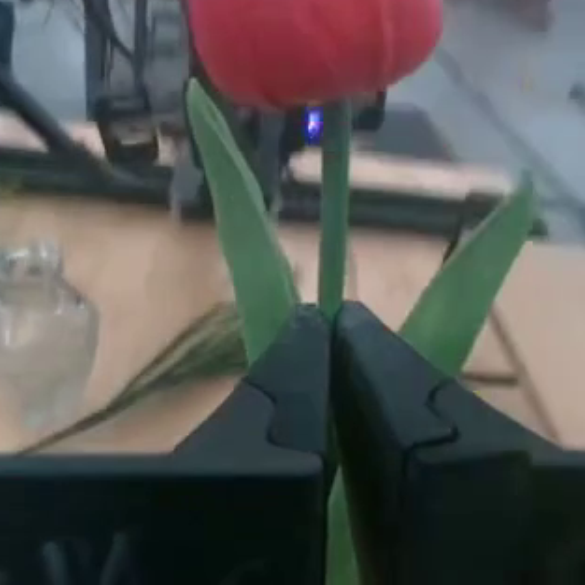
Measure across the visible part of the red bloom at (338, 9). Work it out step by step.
Real size ≈ 3.9 cm
Edges: (189, 9), (442, 9)
Size in pixels = 442 - 189 = 253 px
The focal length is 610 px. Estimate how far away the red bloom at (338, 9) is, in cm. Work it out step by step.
Depth = focal length * real size / size in pixels = 610 * 3.9 / 253 = 9.4 cm
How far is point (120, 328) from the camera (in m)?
0.513
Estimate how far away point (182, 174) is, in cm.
68.0
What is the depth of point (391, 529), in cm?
6.7
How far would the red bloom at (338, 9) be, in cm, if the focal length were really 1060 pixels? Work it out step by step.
Depth = focal length * real size / size in pixels = 1060 * 3.9 / 253 = 16.3 cm
